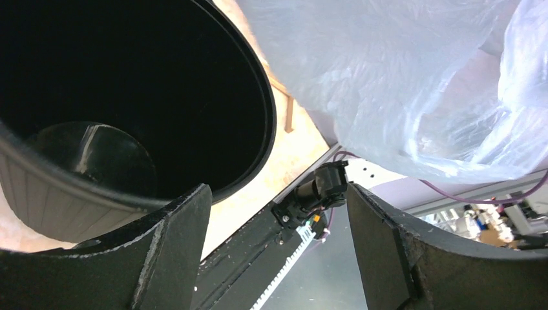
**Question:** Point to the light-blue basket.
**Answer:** not in frame

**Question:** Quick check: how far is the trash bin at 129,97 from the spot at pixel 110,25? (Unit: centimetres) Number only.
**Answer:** 11.7

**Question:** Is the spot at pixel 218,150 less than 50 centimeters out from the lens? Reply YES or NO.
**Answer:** YES

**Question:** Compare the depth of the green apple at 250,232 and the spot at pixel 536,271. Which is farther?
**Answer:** not in view

